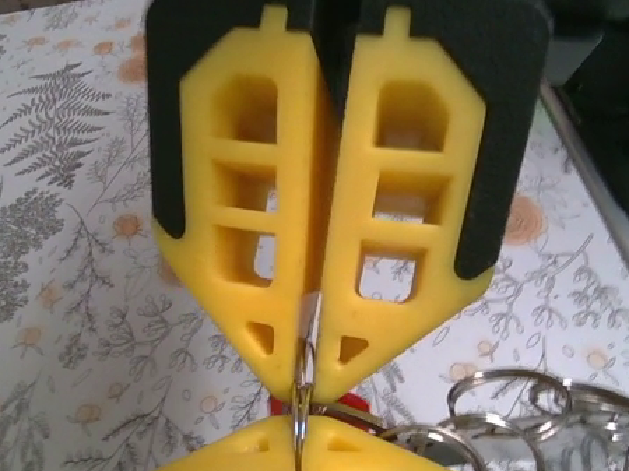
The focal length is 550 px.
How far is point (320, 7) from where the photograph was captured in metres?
0.082

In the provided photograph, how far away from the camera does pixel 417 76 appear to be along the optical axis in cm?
7.7

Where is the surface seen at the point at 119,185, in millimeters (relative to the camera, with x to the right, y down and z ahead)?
(-142, -37, 390)

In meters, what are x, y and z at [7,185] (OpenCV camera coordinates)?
(-0.234, -0.038, 0.402)

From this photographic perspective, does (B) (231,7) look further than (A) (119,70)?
No

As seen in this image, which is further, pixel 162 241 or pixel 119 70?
pixel 119 70

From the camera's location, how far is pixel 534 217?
0.339m

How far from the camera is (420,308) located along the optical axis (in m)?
0.086

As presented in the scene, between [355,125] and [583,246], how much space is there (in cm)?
28.7

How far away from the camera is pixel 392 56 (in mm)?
77

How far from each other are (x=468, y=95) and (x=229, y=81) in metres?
0.035

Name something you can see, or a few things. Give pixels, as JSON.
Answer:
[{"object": "thin silver keyring", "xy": [304, 376]}]

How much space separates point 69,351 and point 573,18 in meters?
0.303

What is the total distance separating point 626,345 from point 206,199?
274 millimetres

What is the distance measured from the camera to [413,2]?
75mm

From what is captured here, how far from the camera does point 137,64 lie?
0.475 meters

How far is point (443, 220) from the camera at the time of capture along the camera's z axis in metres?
0.082
